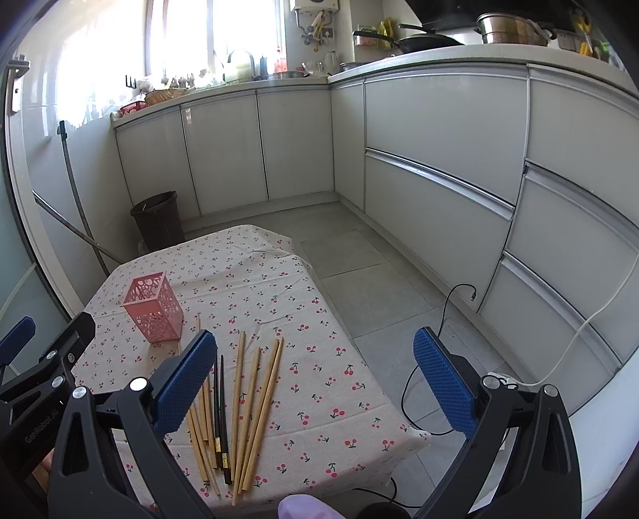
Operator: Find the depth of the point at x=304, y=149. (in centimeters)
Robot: 126.7 centimeters.
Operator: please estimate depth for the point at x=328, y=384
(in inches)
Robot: 11.8 inches.
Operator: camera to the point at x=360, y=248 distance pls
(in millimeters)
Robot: 1070 millimeters.
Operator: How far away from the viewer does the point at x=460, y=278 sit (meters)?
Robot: 0.638 meters.
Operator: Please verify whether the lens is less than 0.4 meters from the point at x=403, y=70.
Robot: Nope.
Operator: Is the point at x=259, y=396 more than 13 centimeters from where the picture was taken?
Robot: Yep.
